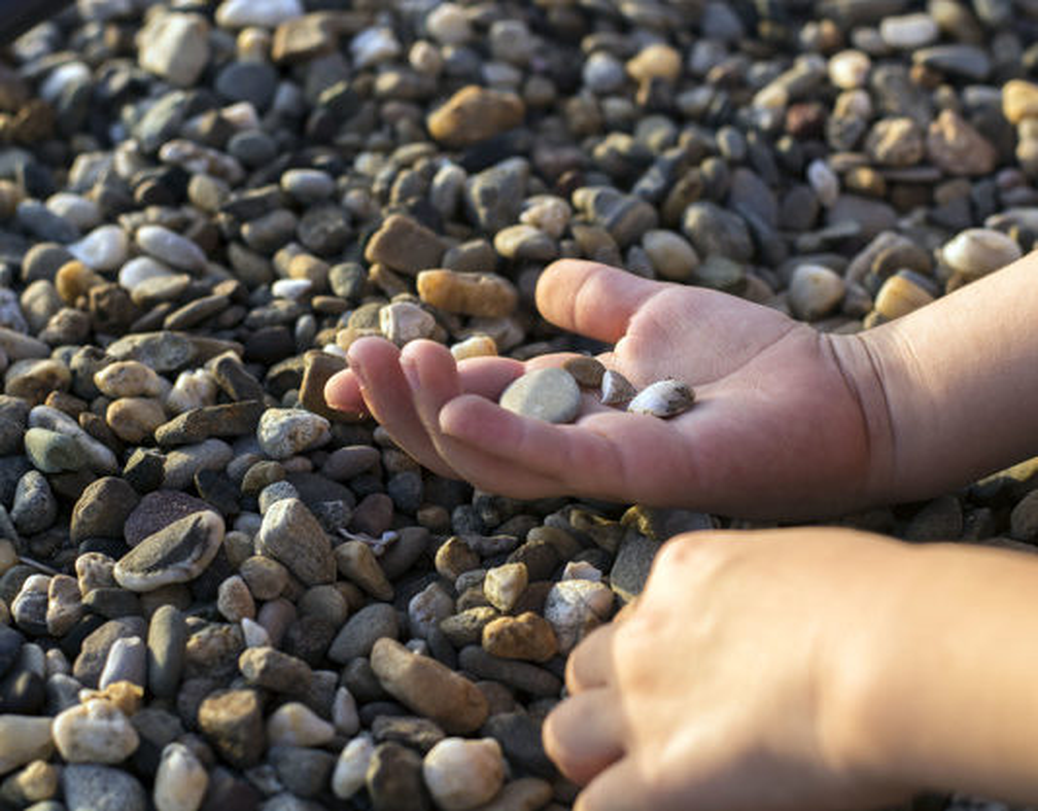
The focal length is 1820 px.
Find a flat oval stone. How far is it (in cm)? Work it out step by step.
Position in the image: (172, 553)
Edge pixels: (119, 584), (222, 526)
Size in the image = sqrt((222 - 119)^2 + (584 - 526)^2) = 118 px
Real size: about 2.3 cm
Distance = focal length * real size / size in the image = 1820 * 2.3 / 118 = 35.5 cm
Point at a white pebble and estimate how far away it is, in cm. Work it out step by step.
Position in the image: (94, 734)
Edge pixels: (53, 728), (138, 740)
Size in the image = sqrt((138 - 53)^2 + (740 - 728)^2) = 86 px
Real size: about 1.5 cm
Distance = focal length * real size / size in the image = 1820 * 1.5 / 86 = 31.7 cm
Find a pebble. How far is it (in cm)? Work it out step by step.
Position in the image: (428, 687)
Edge pixels: (372, 650), (481, 722)
Size in the image = sqrt((481 - 372)^2 + (722 - 650)^2) = 131 px
Real size: about 2.4 cm
Distance = focal length * real size / size in the image = 1820 * 2.4 / 131 = 33.3 cm
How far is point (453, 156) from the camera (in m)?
0.496
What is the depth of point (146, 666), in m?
0.339
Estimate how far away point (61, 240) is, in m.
0.471
